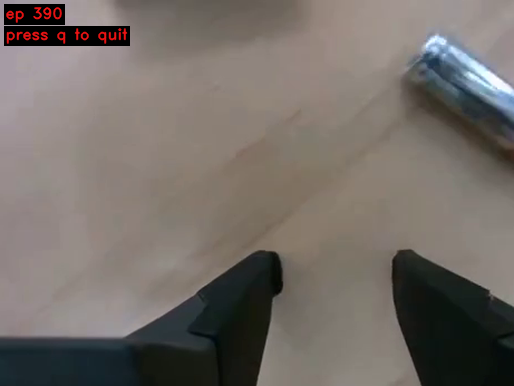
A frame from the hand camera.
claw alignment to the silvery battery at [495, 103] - 4.0 centimetres to the right, 4.8 centimetres up.
